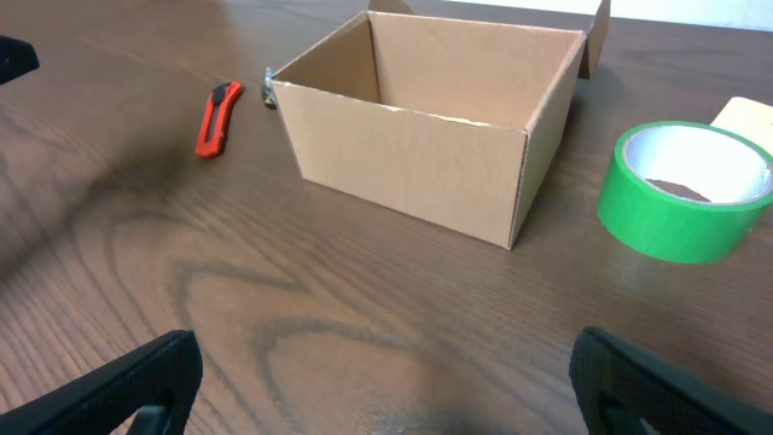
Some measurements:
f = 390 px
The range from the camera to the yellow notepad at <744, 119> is 12.5 in.
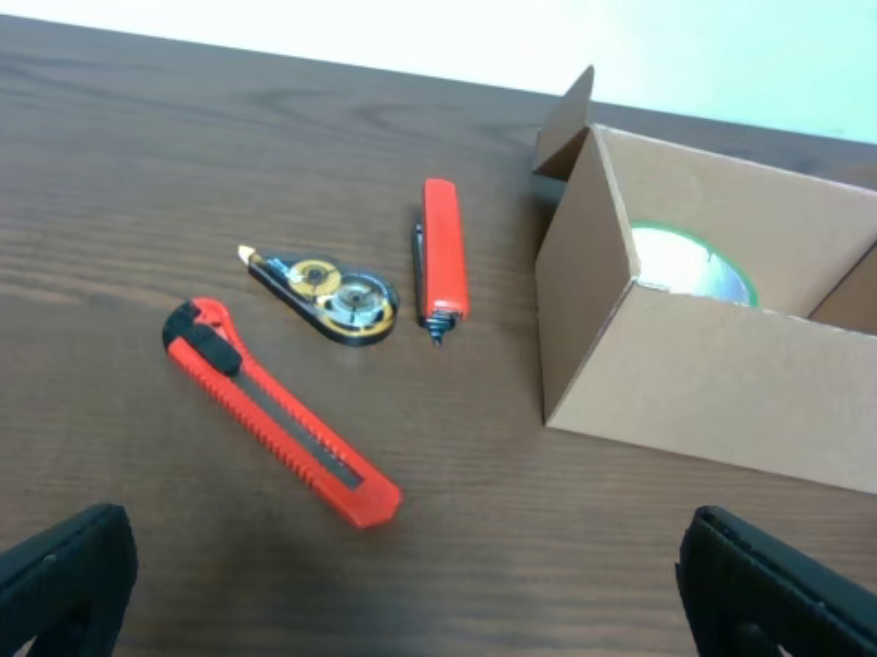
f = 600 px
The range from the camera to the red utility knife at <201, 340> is 10.9 in.
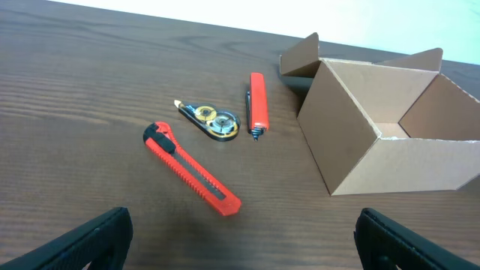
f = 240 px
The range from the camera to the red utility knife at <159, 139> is 10.9 in.
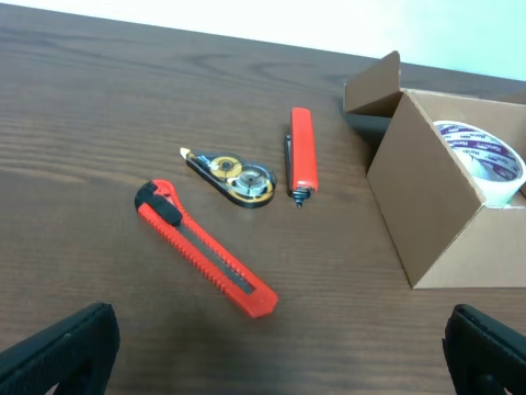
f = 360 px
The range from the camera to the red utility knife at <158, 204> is 10.9 in.
